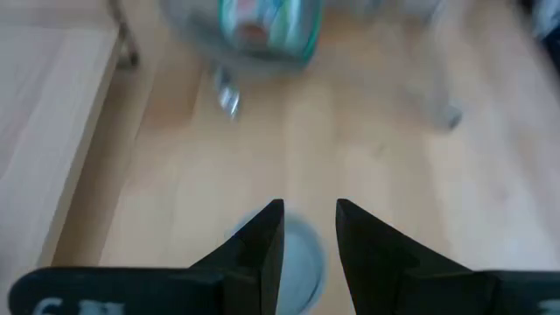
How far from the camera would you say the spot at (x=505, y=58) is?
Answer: Its depth is about 0.363 m.
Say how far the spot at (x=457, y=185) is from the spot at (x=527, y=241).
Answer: It's about 0.073 m.
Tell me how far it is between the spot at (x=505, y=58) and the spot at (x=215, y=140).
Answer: Looks like 0.382 m.
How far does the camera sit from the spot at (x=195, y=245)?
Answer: That's 0.223 m.
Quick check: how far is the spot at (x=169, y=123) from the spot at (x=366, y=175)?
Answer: That's roughly 0.194 m.
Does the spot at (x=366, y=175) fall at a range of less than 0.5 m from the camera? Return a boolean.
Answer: true
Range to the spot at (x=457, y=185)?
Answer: The spot at (x=457, y=185) sits about 0.270 m away.
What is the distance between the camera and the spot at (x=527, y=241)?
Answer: About 0.250 m.
